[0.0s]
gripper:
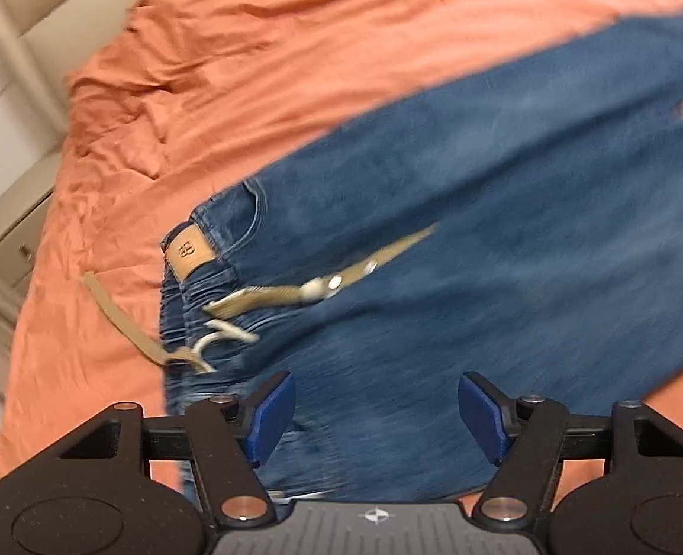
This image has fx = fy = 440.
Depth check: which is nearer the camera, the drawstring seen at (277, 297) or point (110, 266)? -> The drawstring seen at (277, 297)
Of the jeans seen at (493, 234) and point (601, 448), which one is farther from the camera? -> The jeans seen at (493, 234)
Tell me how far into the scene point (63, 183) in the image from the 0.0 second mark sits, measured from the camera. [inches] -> 33.0 inches
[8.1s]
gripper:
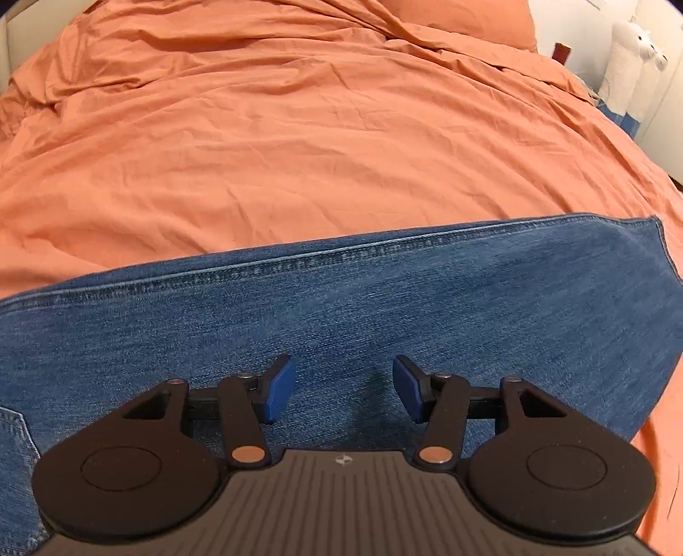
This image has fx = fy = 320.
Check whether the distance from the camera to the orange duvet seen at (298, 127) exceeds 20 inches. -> No
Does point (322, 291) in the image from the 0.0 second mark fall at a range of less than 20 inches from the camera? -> Yes
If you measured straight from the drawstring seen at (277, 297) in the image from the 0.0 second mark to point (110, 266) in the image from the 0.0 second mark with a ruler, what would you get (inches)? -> 10.7 inches
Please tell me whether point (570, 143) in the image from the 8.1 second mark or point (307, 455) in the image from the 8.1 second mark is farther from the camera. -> Point (570, 143) in the image from the 8.1 second mark
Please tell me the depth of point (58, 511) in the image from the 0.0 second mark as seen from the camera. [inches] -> 2.1 inches
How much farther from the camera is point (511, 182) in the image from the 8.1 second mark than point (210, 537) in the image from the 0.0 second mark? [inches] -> 9.6 inches
